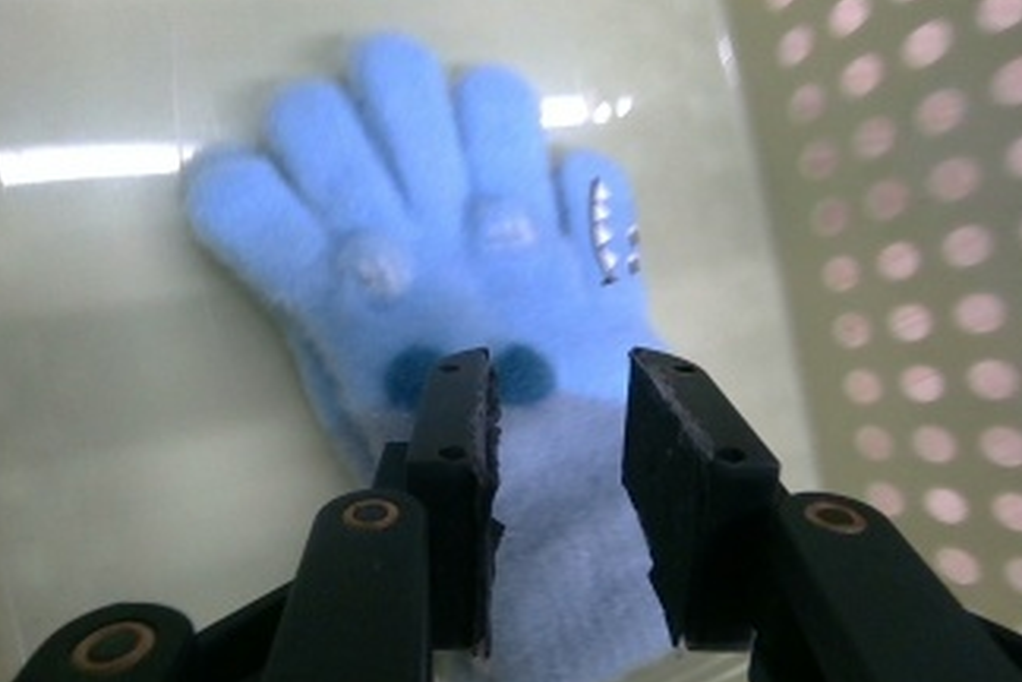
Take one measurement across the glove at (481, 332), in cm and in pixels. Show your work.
Real size ≈ 12.6 cm
Edge pixels: (343, 87), (664, 653)
Apparent size = √((664 − 343)² + (653 − 87)²) = 651 px
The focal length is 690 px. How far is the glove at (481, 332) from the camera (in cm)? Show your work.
Distance = focal length × real size / apparent size = 690 × 12.6 / 651 = 13.4 cm
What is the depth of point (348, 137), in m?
0.13
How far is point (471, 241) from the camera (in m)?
0.13
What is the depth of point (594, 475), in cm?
13.2
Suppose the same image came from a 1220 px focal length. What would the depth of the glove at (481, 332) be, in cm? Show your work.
Distance = focal length × real size / apparent size = 1220 × 12.6 / 651 = 23.6 cm
